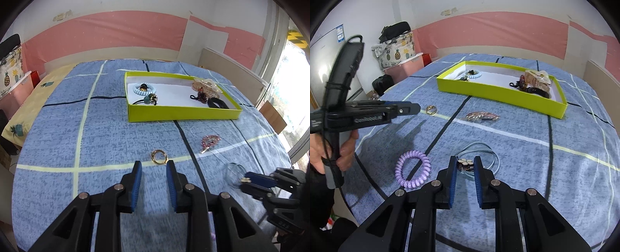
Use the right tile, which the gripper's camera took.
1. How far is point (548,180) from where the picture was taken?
108 millimetres
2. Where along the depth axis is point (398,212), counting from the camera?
44 millimetres
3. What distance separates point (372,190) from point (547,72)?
570 millimetres
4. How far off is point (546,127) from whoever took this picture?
164 millimetres
